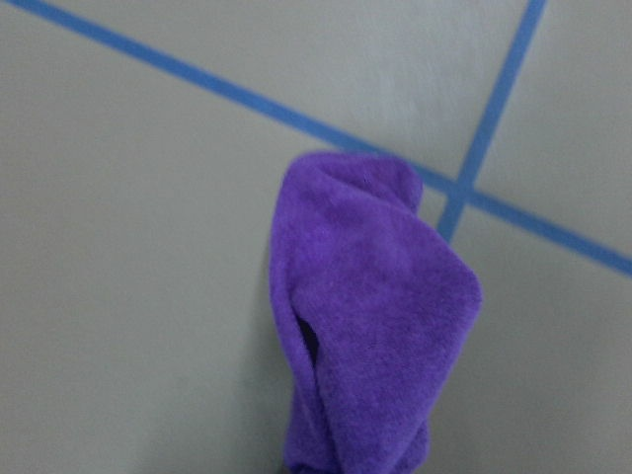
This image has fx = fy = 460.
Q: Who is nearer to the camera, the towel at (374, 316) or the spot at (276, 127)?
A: the towel at (374, 316)
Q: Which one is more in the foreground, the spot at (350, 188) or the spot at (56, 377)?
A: the spot at (350, 188)
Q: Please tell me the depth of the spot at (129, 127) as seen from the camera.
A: approx. 11.5 in
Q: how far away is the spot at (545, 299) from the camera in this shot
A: approx. 10.5 in
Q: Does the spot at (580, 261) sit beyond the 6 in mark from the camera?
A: yes
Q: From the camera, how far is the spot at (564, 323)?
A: approx. 10.4 in
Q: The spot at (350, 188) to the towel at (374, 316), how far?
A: approx. 2.6 in
